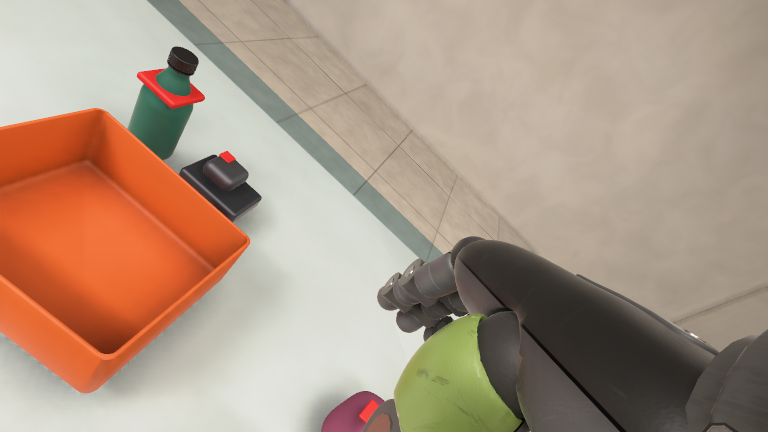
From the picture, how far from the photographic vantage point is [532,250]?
3534 millimetres

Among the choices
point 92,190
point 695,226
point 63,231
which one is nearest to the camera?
point 63,231

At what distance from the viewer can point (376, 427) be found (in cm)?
9.9

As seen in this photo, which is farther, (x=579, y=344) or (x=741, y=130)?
(x=741, y=130)

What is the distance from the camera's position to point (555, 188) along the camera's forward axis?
3.188 metres

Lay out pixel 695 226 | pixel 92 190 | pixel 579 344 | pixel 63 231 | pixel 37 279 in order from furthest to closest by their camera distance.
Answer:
pixel 695 226 → pixel 92 190 → pixel 63 231 → pixel 37 279 → pixel 579 344

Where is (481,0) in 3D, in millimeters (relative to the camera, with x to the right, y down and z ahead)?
(748, -1653, 2709)

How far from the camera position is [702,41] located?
243.6 centimetres

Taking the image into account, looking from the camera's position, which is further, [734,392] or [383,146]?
[383,146]

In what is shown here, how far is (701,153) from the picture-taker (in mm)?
2734

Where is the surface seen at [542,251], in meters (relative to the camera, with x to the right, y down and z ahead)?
(1.574, 0.352, 3.507)

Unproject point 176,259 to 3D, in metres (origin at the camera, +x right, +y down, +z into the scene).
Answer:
(-0.253, 0.053, 0.431)

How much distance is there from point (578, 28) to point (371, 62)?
1.647 metres

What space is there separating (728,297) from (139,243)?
441.6 centimetres

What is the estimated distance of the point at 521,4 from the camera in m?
2.645

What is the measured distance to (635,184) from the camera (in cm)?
297.5

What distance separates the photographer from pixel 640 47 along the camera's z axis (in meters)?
2.551

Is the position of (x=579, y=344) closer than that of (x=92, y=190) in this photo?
Yes

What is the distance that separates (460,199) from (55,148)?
2.913 metres

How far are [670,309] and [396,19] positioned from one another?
368.7cm

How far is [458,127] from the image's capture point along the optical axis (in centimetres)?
319.9

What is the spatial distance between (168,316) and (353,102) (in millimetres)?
2716

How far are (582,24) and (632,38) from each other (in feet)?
1.178
